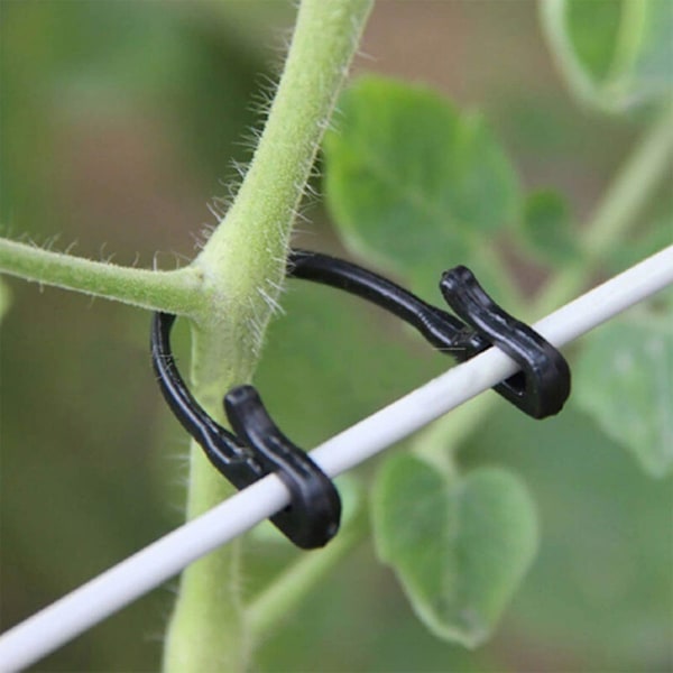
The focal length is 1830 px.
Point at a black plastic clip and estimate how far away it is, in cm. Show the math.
Location: (431, 321)
Edge pixels: (199, 442), (528, 328)
Size in the image = √((528 − 199)² + (442 − 328)²) = 348 px
True size ≈ 3.0 cm
Depth = focal length × true size ÷ size in the image = 1830 × 3.0 ÷ 348 = 15.8 cm
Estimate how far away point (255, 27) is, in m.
0.32
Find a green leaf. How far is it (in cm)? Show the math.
Location: (416, 181)
Edge pixels: (344, 93), (490, 270)
Size in the image = √((490 − 344)² + (270 − 93)²) = 229 px
True size ≈ 3.0 cm
Depth = focal length × true size ÷ size in the image = 1830 × 3.0 ÷ 229 = 24.0 cm
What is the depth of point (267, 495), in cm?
15.1
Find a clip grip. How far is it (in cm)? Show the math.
Location: (250, 448)
Edge pixels: (151, 326), (335, 533)
Size in the image = √((335 − 151)² + (533 − 326)²) = 277 px
True size ≈ 2.3 cm
Depth = focal length × true size ÷ size in the image = 1830 × 2.3 ÷ 277 = 15.2 cm
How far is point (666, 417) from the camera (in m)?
0.22
